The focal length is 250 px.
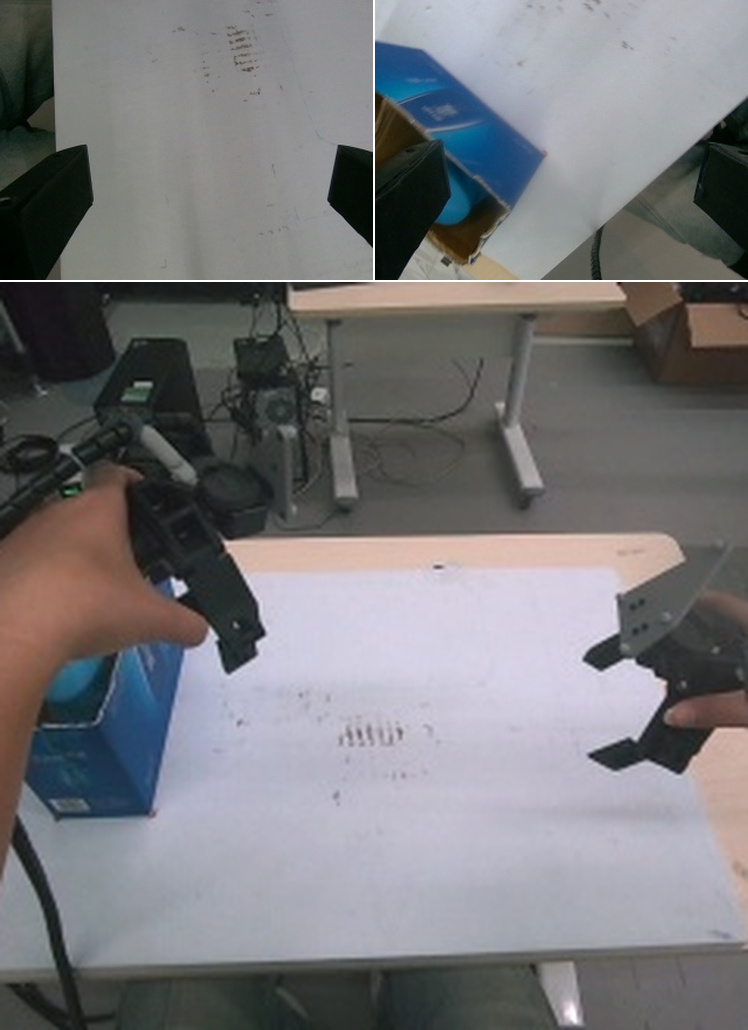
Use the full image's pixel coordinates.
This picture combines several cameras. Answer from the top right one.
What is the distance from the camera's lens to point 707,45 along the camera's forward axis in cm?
32.7

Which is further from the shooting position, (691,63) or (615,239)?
(615,239)

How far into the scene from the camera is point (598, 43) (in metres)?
0.339

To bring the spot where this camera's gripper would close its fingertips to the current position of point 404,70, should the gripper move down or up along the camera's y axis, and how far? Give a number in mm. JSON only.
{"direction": "up", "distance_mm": 87}

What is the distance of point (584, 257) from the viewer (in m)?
1.179

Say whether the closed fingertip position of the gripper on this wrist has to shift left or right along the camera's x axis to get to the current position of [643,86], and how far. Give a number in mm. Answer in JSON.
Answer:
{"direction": "right", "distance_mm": 107}

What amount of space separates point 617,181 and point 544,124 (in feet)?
0.459

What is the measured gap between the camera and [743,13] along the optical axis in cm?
31.4

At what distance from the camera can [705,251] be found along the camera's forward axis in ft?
1.680

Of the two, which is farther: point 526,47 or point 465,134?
point 526,47

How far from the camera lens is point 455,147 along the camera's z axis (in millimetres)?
237

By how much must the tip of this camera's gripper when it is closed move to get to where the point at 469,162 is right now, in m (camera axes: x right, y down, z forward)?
(-0.090, 0.014, 0.122)

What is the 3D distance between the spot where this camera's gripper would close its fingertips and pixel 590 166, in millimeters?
276

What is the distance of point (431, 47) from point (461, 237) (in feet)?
0.901

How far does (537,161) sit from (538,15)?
19.8 centimetres

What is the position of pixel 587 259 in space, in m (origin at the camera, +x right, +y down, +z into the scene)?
(0.120, 0.555, 1.180)

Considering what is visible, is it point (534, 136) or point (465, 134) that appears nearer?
point (465, 134)

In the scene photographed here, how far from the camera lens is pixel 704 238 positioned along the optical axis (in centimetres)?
49.2

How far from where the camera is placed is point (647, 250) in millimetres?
1118

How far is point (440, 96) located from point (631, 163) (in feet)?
0.901

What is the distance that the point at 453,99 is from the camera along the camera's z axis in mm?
309

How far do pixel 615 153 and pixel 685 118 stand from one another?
0.343 ft

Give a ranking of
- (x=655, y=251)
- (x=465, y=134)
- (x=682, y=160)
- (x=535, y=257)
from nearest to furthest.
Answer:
1. (x=465, y=134)
2. (x=535, y=257)
3. (x=682, y=160)
4. (x=655, y=251)

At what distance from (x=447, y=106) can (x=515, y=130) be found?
11.5 centimetres

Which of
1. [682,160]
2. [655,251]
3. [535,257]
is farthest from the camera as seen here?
[655,251]

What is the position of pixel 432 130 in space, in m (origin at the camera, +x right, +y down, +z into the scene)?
(-0.121, -0.008, 0.230)

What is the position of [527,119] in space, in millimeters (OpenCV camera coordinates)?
(-52, -30, 376)
